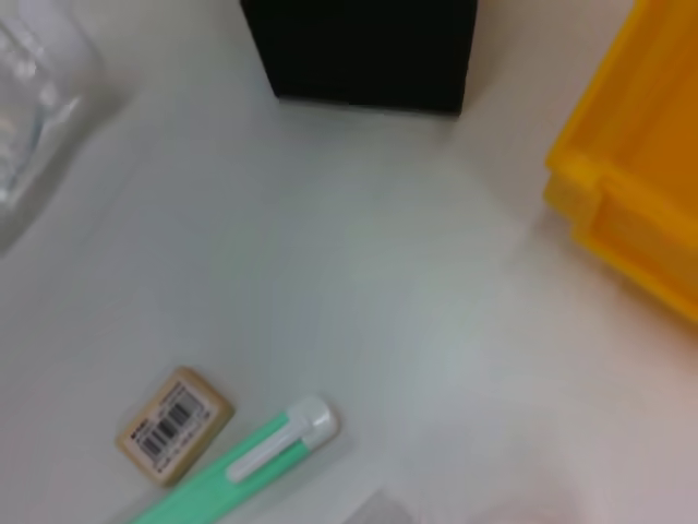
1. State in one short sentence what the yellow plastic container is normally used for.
It is normally used for holding or storing small items.
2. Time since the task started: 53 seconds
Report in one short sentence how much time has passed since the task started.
53 seconds have passed since the task started.
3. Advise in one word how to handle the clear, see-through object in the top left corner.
Gently
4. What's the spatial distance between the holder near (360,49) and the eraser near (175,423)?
~138 mm
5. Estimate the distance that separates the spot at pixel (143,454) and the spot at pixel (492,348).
~120 mm
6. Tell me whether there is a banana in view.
No, there isn't.
